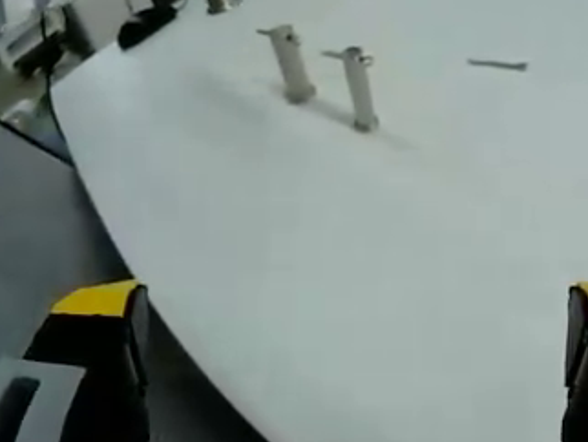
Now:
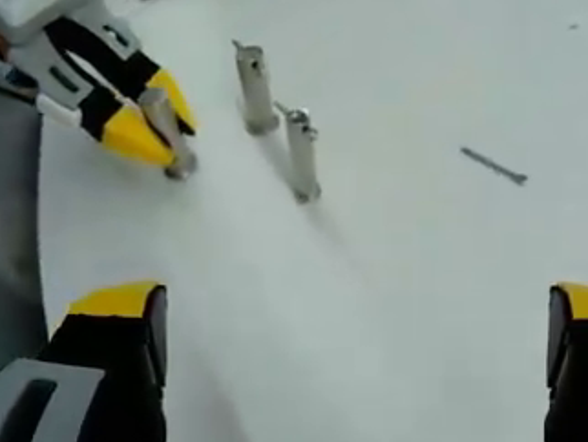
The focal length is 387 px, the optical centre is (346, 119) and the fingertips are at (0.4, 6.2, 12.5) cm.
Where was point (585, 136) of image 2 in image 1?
[557, 28]
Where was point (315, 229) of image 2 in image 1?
[384, 146]
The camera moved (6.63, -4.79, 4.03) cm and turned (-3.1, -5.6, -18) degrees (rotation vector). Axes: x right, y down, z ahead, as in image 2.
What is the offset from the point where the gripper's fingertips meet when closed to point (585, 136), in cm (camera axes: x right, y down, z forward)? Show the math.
Match in image 1: (557, 28)
Lens distortion: too large to triangulate
Depth by eye ~ 27.3 cm
Right of the camera ~ 19.5 cm
Down from the camera ~ 1.4 cm
Offset = (right, down, depth) - fingertips = (19.5, 1.4, 27.3) - (0.4, 6.2, 12.5) = (19.1, -4.8, 14.8) cm
Is that point where the fingertips would close? no
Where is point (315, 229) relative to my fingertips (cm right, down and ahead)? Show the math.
Match in image 1: (384, 146)
Lens distortion: small
Without the rotation = (384, 146) rotated by (3.1, 5.6, 18) degrees = (415, 142)
Parallax in x = 415 - 315 = 100 px
Pixels from centre = 415 - 346 = 69 px
Depth = (focal length * move right - pixels from centre * move ahead) / parallax = (387 * 6.63 - 69 * 4.03) / 100 = (2565.81 - 278.07) / 100 = 2287.74 / 100 = 22.9 cm
Right of the camera ~ -1.9 cm
Down from the camera ~ 6.7 cm
Offset = (right, down, depth) - fingertips = (-1.9, 6.7, 22.9) - (0.4, 6.2, 12.5) = (-2.3, 0.5, 10.4) cm
Is that point where the fingertips would close? no
